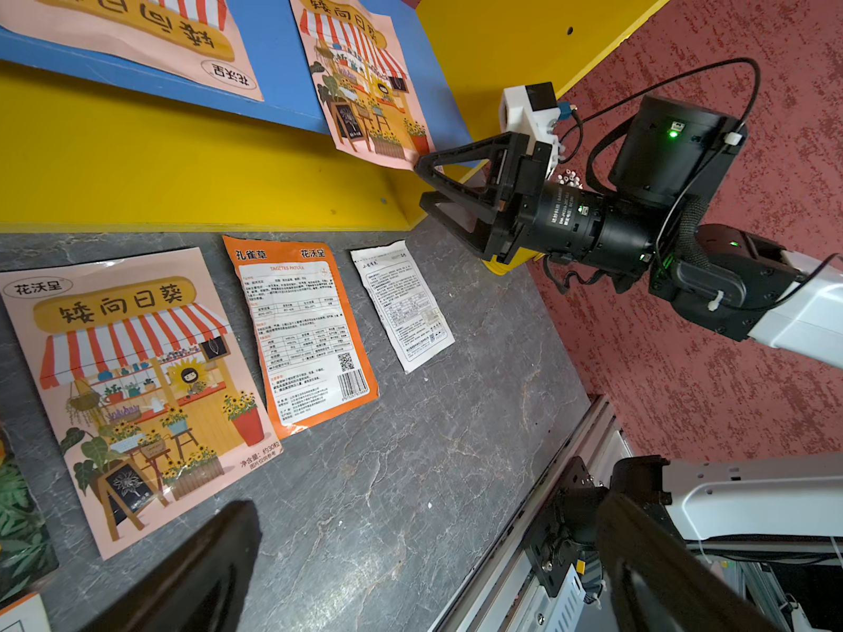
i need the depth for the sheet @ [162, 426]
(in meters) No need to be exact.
0.24m
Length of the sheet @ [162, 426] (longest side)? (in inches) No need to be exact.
7in
